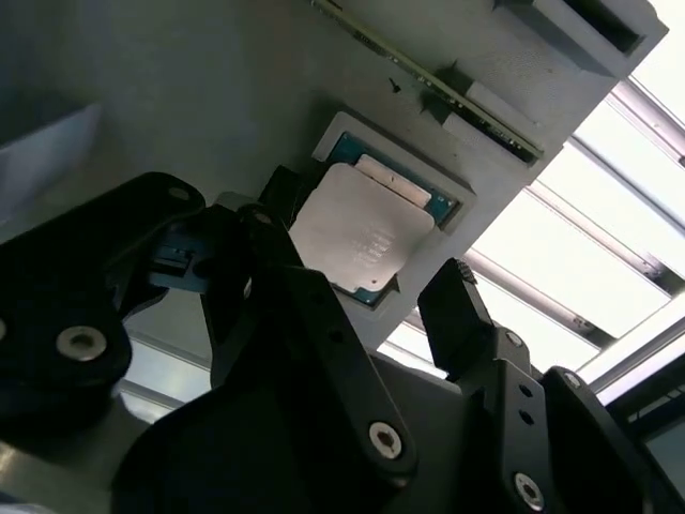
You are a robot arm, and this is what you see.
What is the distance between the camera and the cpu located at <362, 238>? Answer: 15.0 cm.
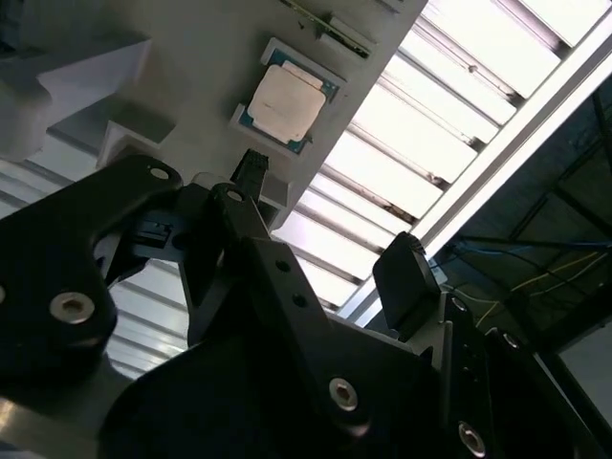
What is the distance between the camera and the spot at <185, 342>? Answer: 40.6 cm.
